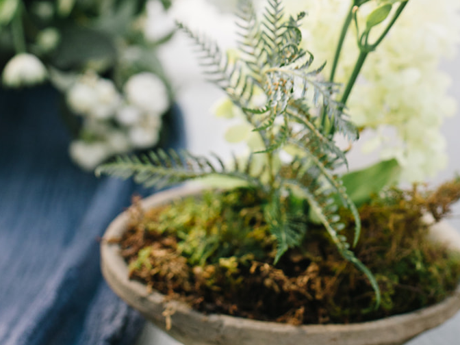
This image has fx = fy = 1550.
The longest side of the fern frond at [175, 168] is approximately 0.08 meters.
